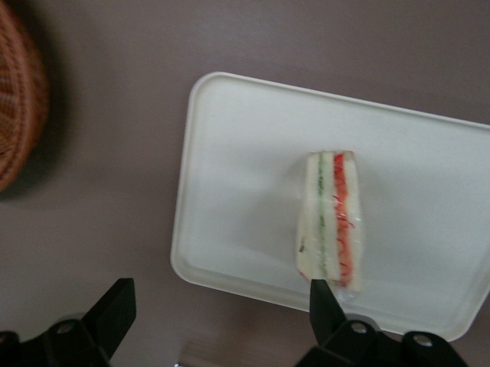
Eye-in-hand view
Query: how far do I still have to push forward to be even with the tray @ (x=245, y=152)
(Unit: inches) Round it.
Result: 7 in.
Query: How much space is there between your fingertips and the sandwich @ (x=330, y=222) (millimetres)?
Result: 151 mm.
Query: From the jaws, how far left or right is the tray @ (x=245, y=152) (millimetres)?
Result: Right: 11 mm.
